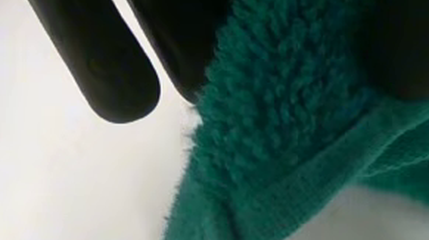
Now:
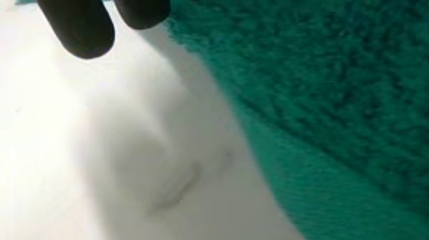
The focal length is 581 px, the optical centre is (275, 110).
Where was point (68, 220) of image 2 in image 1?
out of view
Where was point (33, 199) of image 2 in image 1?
[102, 239]
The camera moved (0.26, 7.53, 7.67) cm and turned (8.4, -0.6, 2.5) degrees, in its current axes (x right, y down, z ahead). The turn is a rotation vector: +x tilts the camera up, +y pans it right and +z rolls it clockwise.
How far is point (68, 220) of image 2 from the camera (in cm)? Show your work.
In image 1: out of view, so can't triangulate
Estimated depth: about 16.9 cm
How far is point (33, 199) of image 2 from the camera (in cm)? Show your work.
In image 1: (102, 239)
Lens distortion: small
Without the rotation = (102, 239) rotated by (-8.4, 0.6, -2.5) degrees = (109, 339)
Parallax in y = 339 - 199 = 140 px
Pixels from centre = 339 - 110 = 229 px
Depth = (focal length * move down - pixels from centre * move ahead) / parallax = (581 * 7.53 - 229 * 7.67) / 140 = (4374.93 - 1756.43) / 140 = 2618.5 / 140 = 18.7 cm
